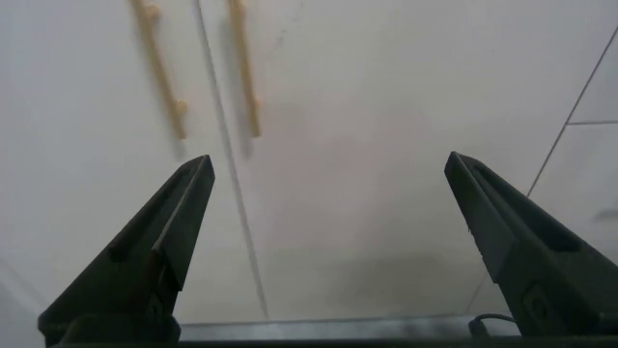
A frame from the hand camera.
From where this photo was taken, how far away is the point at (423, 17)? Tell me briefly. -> The scene depth at the point at (423, 17) is 283 mm.
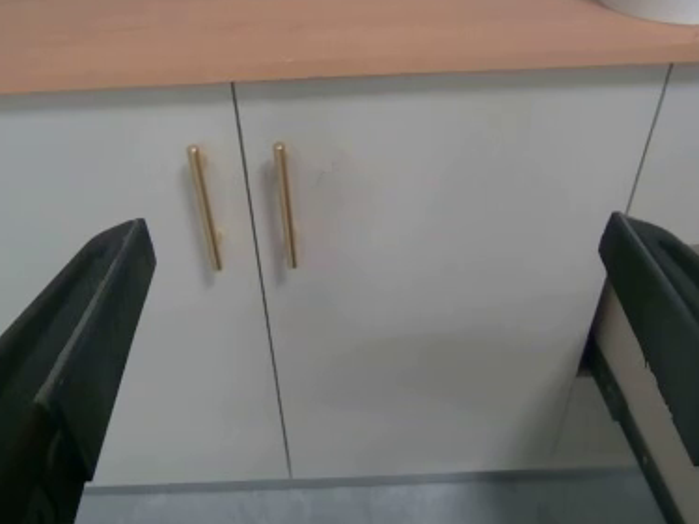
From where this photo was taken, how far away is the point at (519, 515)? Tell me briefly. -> The scene depth at the point at (519, 515) is 1059 mm.
